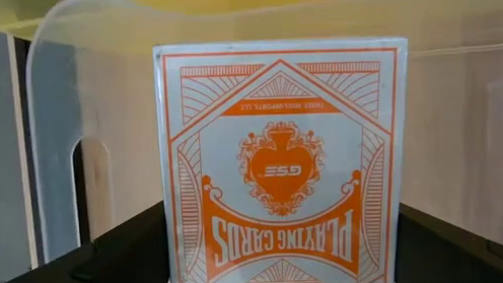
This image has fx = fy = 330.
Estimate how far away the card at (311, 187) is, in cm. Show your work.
True span ~ 6.6 cm
Opposite edges: (163, 189), (399, 187)
Span in pixels = sqrt((399 - 163)**2 + (189 - 187)**2) = 236 px
Distance = focal length * true span / span in pixels = 330 * 6.6 / 236 = 9.2 cm
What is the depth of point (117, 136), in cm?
17.9
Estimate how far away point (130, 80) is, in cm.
17.5
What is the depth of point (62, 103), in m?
0.18
